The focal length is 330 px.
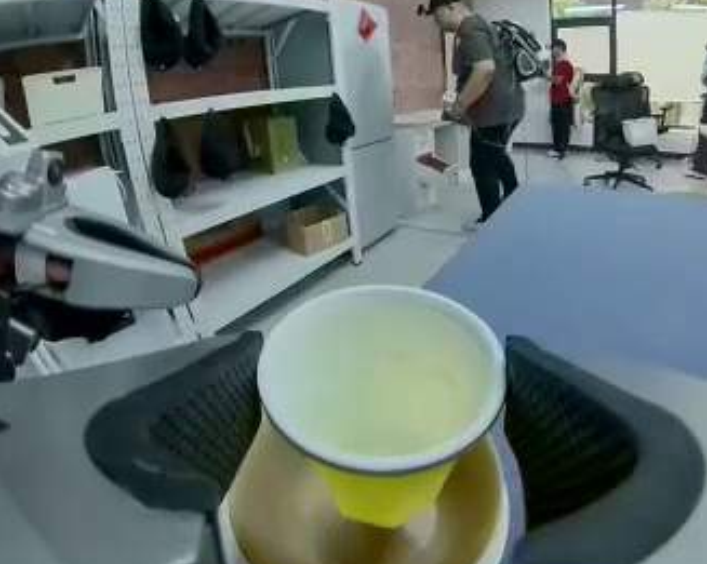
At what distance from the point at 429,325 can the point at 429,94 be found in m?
3.796

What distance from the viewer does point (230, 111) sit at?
5.278ft

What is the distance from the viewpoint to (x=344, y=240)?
184.6 cm

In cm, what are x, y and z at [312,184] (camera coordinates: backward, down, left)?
(-153.3, -46.2, 20.5)

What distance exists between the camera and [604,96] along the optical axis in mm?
2175

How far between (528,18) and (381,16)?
3564mm

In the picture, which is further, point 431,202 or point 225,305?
point 431,202

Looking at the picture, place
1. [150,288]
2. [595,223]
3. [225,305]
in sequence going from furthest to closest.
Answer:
[225,305] → [595,223] → [150,288]

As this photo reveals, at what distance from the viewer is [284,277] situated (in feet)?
5.367

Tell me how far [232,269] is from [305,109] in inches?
37.89

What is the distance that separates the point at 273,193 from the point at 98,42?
3.579ft

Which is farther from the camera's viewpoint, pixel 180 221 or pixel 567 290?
pixel 180 221

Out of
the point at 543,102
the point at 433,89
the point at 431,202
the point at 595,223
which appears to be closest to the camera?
the point at 595,223

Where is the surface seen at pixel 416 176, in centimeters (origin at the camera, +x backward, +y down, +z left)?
(-243.4, -81.6, -49.3)

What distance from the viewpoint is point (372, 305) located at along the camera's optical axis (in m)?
0.115

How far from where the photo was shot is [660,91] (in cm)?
273.1

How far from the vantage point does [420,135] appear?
2.334m

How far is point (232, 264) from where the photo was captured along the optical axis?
5.725ft

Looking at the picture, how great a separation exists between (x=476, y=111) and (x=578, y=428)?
1937 millimetres

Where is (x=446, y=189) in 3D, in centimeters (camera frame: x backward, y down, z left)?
(-296.0, -86.3, -89.5)

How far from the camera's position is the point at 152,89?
4.339ft

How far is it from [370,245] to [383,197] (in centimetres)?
33.0

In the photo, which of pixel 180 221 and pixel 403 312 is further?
pixel 180 221
